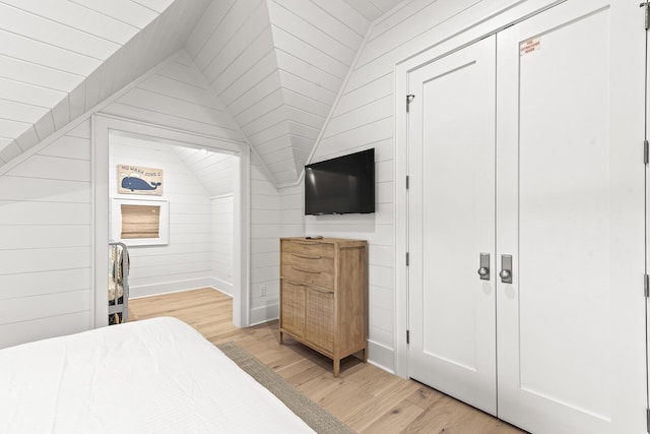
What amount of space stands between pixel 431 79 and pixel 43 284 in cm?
328

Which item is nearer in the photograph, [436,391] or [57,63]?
[57,63]

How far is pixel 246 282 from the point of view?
3.29 meters

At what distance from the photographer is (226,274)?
15.5 ft

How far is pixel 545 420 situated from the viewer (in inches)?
62.0

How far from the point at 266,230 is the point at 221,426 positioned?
2.72m

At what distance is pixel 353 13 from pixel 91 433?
2857 mm

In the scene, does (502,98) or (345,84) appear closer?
(502,98)

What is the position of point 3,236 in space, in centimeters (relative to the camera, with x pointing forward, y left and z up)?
(210, 232, -14)

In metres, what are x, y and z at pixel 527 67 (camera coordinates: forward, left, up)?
(1.65, -1.15, 0.84)

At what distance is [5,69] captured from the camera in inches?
54.5

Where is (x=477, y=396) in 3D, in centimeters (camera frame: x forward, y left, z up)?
(183, -96, -113)

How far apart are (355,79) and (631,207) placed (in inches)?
81.5

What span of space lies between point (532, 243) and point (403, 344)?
45.6 inches

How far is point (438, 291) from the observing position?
204cm

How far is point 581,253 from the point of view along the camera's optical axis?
148 centimetres

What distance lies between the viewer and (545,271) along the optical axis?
5.23ft

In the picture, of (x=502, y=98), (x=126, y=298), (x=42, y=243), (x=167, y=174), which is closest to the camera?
(x=502, y=98)

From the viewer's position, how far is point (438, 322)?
2.04 meters

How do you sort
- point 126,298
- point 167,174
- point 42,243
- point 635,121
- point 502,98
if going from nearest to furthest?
point 635,121 → point 502,98 → point 42,243 → point 126,298 → point 167,174

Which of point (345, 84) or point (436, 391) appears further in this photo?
point (345, 84)

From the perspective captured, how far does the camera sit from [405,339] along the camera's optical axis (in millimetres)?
2213

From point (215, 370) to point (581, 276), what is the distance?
5.86 ft
